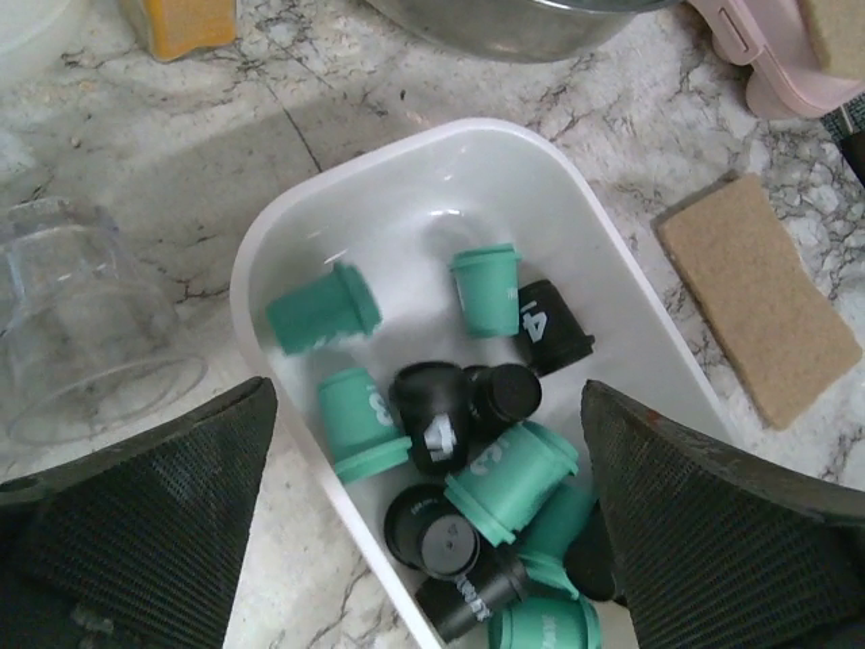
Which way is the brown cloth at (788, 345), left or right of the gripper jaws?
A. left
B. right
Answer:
B
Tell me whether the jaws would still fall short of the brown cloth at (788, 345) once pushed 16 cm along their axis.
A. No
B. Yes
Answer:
A
